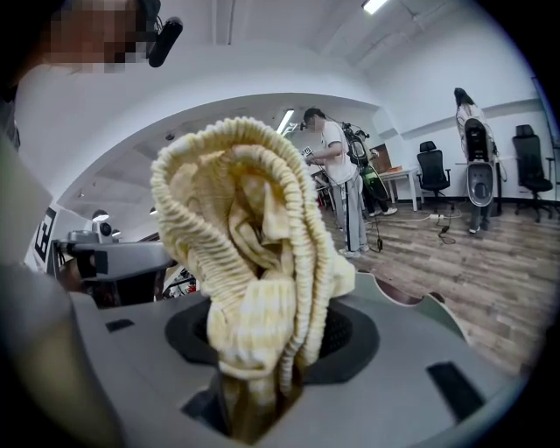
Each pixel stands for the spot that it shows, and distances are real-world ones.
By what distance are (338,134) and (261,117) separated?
3.02 m

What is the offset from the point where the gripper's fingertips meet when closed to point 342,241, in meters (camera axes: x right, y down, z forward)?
(0.947, 0.195, 1.623)

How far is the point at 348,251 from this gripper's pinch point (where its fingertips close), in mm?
1418

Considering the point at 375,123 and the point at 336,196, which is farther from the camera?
the point at 375,123

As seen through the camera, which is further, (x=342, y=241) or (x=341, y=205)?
(x=342, y=241)

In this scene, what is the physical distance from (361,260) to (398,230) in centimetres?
74.9

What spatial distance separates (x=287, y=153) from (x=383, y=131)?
3235mm

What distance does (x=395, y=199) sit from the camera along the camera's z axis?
2230 millimetres

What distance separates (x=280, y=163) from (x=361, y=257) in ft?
4.93

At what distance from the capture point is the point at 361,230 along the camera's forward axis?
1.25 metres

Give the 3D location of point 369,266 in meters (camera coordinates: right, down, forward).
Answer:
(0.874, 0.400, 1.044)

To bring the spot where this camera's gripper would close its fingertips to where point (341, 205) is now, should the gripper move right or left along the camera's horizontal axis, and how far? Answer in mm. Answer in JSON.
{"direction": "right", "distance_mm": 645}

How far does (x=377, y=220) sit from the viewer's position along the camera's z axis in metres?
1.83

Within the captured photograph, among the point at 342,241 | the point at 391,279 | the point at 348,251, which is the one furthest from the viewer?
the point at 342,241

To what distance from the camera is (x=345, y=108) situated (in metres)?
2.29

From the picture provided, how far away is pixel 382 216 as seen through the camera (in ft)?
6.18

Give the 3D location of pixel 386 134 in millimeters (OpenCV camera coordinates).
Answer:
(2185, -1764, 1847)

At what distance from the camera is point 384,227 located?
1.54 m

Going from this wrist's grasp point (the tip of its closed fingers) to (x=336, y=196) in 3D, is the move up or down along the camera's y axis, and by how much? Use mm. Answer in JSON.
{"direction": "up", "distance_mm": 317}

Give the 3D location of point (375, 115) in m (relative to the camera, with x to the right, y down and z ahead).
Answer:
(1.977, -2.127, 1.788)

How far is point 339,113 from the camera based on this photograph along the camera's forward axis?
2.50m

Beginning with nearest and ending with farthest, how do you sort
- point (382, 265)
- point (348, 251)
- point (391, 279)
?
1. point (391, 279)
2. point (382, 265)
3. point (348, 251)

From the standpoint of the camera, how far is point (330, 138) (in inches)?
38.67

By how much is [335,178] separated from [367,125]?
7.826 feet

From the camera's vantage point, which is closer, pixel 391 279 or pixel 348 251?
pixel 391 279

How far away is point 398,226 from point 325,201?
305.1cm

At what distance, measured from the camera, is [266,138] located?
70 mm
